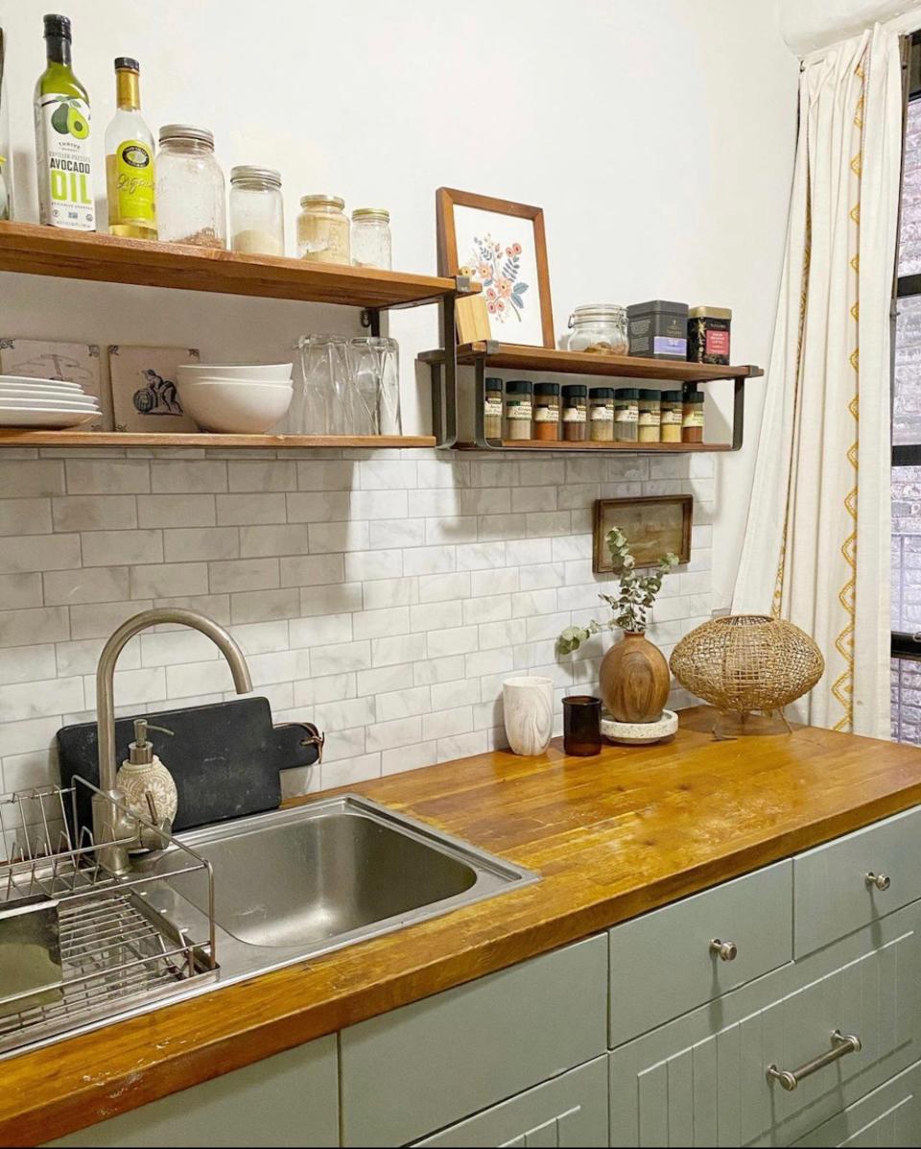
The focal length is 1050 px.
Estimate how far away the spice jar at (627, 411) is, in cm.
240.2
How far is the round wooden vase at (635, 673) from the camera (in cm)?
236.5
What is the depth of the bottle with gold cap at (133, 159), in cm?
157.1
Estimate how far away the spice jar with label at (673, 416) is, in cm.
247.9
